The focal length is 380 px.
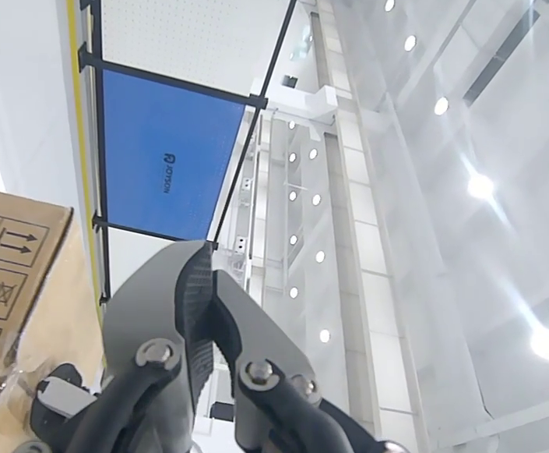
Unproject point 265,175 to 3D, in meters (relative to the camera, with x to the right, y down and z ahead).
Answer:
(-0.195, -1.018, 7.741)

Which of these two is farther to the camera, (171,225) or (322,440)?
(171,225)

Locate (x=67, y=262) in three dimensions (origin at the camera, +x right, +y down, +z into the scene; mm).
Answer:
(-153, 25, 255)

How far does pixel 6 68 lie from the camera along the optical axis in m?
1.450

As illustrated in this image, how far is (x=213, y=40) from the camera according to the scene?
2.240 meters

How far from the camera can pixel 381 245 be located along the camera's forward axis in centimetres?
571.7

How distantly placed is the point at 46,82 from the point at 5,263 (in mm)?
2088

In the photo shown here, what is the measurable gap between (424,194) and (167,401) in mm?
5836

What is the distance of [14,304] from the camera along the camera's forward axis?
0.650 ft

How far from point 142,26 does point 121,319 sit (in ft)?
8.117

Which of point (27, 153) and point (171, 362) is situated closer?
point (171, 362)

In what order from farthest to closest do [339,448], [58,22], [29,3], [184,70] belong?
[184,70]
[58,22]
[29,3]
[339,448]

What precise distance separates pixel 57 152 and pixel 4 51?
0.851 meters

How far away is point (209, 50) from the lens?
227.3 centimetres

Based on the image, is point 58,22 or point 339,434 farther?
point 58,22

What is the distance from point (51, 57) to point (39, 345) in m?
2.137

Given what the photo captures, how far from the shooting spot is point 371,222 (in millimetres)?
5859

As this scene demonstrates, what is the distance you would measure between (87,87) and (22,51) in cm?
90.8

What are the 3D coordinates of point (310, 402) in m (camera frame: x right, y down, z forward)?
(0.008, 0.040, 0.082)

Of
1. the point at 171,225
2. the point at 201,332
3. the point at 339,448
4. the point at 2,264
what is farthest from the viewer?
the point at 171,225

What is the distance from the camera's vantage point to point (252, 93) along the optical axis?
2498mm

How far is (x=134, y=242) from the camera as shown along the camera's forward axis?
3450mm

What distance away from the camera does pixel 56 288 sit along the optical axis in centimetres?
24.0
